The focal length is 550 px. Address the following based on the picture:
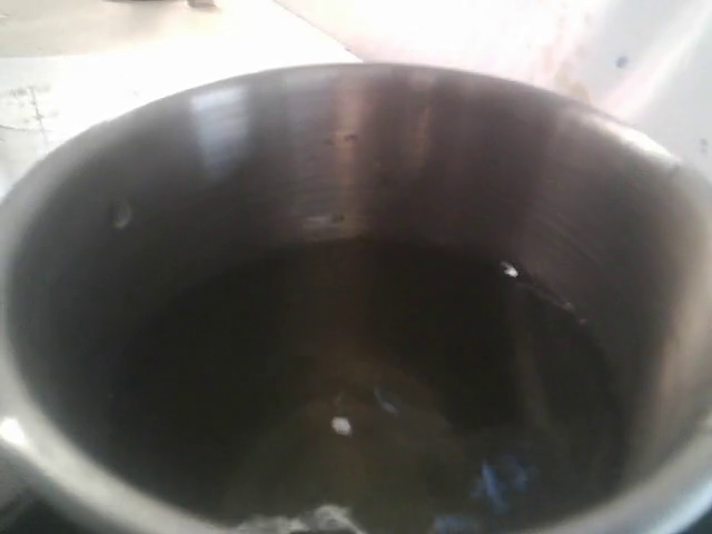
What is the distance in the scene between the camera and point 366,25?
43.82 inches

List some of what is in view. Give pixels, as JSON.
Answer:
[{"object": "tumbler", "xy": [356, 167]}]

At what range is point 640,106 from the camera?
599 millimetres

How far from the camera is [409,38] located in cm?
97.9

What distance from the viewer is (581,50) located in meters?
0.657

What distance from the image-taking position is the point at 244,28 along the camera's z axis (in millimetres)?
1211

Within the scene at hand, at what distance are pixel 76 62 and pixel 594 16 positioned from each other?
2.650 feet

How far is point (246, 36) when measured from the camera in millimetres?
1165

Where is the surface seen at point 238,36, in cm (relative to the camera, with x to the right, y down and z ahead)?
(-24.3, -43.1, 115.9)

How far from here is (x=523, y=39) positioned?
73.6 cm

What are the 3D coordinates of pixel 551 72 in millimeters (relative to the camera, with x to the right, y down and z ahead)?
(250, -214, 702)

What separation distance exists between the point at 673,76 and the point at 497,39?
273 mm

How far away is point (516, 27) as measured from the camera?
743 millimetres
